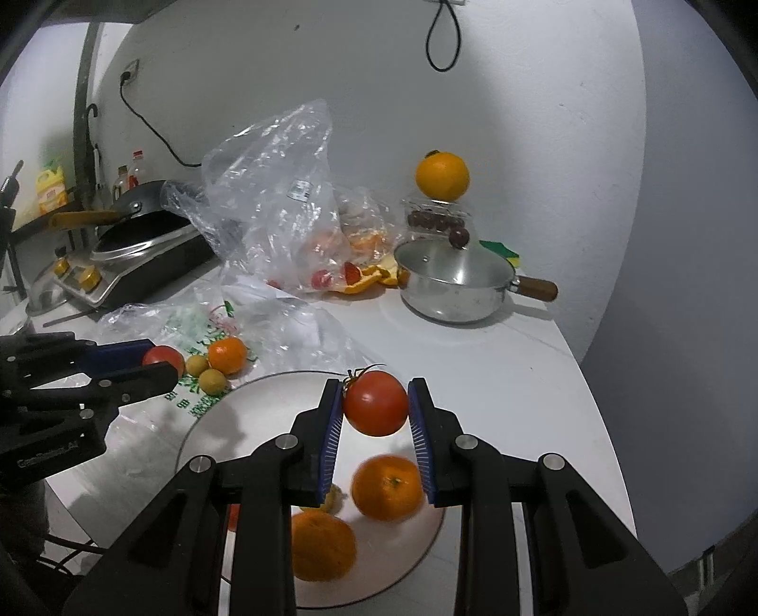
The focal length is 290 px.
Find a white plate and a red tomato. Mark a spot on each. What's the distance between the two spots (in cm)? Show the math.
White plate: at (259, 411), depth ≈ 20.9 cm
Red tomato: at (374, 405), depth ≈ 11.1 cm
Offset across the image ≈ 10.1 cm
Depth offset = 20.9 − 11.1 = 9.8 cm
Distance = √(offset across the image² + depth offset²) = √(10.1² + 9.8²) = 14.1 cm
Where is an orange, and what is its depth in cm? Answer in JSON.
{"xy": [385, 490], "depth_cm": 13.9}
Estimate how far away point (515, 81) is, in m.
0.418
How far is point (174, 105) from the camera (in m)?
0.535
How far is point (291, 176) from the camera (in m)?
0.364
